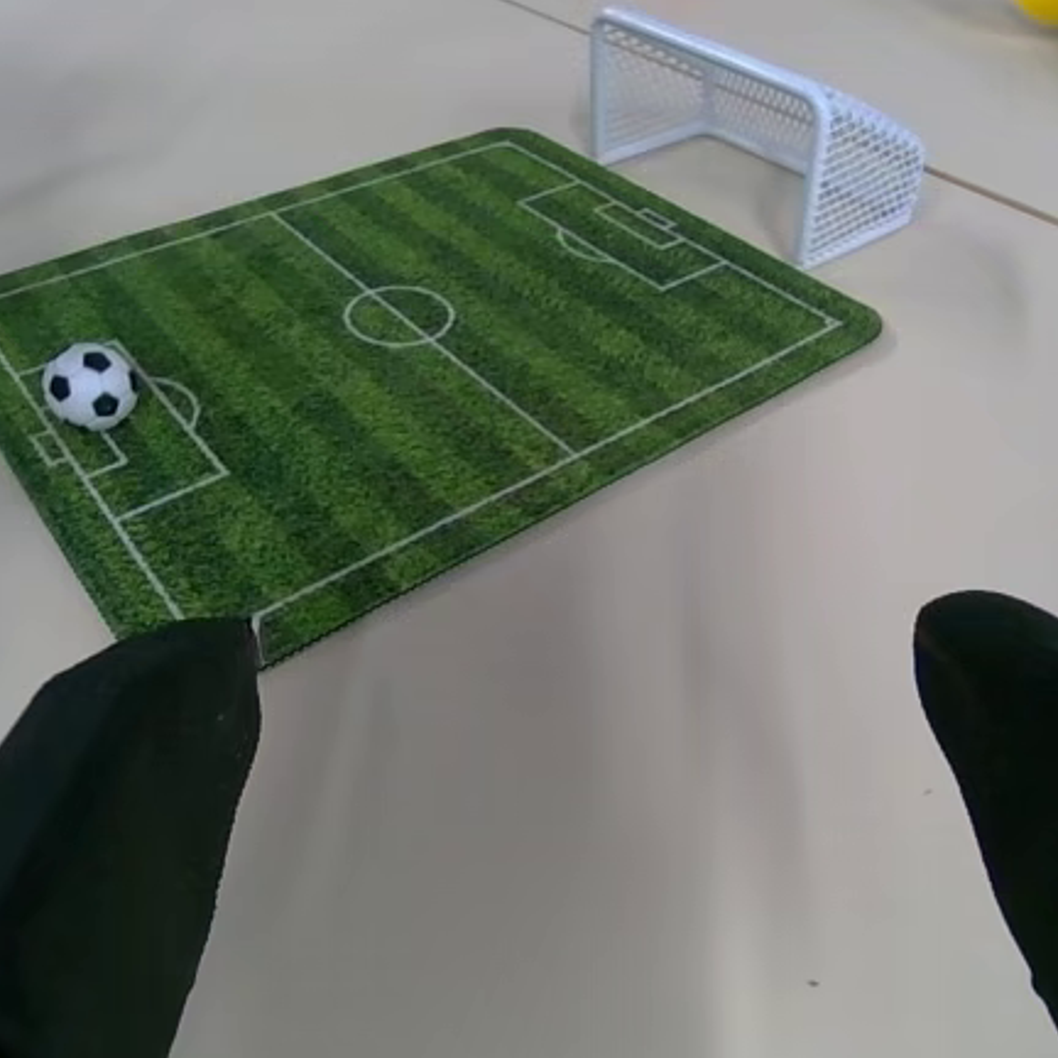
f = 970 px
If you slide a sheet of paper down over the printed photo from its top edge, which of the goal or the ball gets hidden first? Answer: the goal
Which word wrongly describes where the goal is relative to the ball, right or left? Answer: left
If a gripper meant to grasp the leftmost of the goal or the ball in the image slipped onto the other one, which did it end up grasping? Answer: the goal
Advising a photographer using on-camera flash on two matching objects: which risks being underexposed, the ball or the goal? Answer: the goal
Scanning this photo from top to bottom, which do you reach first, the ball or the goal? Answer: the goal
